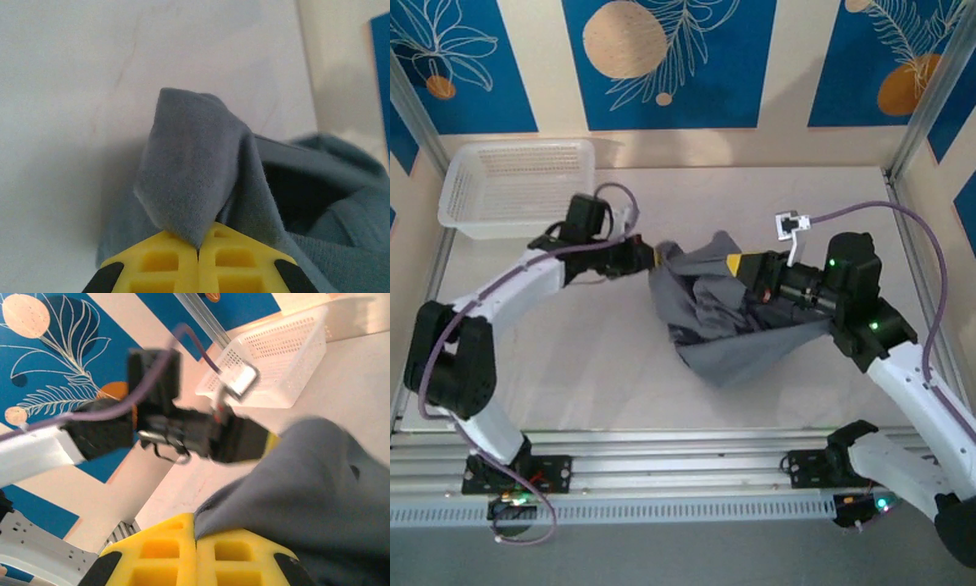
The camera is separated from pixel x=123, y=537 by 736mm.
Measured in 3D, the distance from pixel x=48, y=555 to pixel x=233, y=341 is 752mm.
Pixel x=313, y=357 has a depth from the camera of 554mm.
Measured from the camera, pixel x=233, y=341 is 794mm away.
